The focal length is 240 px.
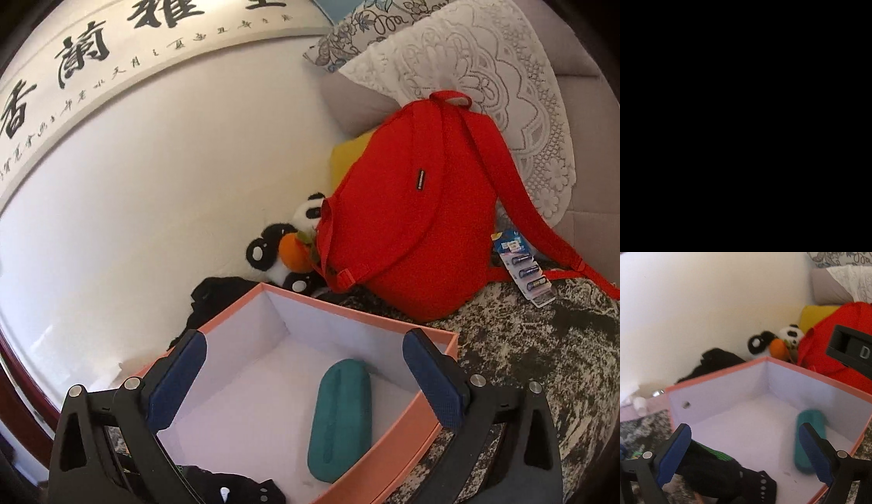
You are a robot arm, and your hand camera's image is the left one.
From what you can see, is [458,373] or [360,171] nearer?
[458,373]

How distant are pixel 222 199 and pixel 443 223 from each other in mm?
581

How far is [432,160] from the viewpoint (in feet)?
1.12

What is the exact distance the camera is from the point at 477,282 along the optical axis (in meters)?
0.33

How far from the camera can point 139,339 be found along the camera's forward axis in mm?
599

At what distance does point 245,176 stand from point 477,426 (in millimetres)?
740

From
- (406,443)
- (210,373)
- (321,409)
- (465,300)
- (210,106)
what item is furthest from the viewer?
(210,106)

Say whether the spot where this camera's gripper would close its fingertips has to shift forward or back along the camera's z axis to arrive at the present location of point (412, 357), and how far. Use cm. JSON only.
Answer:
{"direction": "back", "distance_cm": 3.7}

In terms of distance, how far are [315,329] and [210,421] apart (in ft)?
0.82

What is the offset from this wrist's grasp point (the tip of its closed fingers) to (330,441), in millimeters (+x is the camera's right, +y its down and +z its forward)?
(26, 151, 70)

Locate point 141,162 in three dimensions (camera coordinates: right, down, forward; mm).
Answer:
(-481, -296, 533)

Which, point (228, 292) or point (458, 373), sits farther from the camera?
point (228, 292)

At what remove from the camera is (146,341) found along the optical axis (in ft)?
2.00

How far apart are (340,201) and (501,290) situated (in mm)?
344

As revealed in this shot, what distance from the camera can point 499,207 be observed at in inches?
14.65

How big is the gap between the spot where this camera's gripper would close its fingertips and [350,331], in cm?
16.3

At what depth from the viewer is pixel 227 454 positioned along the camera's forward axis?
0.816ft

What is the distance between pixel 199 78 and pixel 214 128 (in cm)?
21.4

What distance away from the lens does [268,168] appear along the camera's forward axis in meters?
0.70

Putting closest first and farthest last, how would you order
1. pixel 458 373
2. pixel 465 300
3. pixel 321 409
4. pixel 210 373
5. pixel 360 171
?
pixel 458 373
pixel 321 409
pixel 465 300
pixel 210 373
pixel 360 171

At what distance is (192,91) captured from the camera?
21.56 inches

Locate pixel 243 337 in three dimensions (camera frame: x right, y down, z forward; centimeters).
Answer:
(-10.9, 13.4, 40.6)

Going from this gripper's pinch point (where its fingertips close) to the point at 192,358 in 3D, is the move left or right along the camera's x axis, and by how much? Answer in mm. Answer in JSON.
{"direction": "left", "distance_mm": 48}

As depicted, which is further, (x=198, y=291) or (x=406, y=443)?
(x=198, y=291)

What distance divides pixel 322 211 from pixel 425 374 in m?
0.39

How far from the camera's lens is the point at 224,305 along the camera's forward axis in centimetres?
63.8

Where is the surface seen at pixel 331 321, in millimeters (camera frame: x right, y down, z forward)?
(35, 75, 298)
